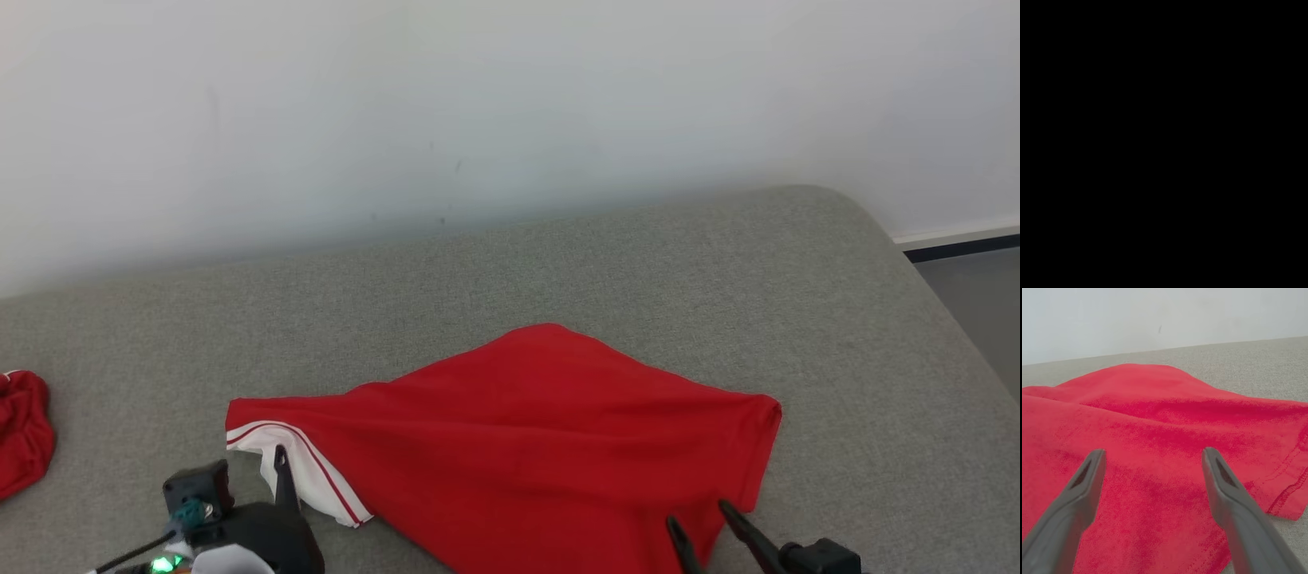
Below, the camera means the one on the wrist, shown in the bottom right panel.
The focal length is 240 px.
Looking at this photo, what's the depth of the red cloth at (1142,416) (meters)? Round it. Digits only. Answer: 0.25
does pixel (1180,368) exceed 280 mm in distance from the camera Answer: Yes
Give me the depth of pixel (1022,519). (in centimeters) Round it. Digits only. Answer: 20
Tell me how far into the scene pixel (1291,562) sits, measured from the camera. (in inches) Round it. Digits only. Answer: 2
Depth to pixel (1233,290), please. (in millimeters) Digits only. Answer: 548
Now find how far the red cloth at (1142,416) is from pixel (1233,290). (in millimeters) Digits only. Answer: 450
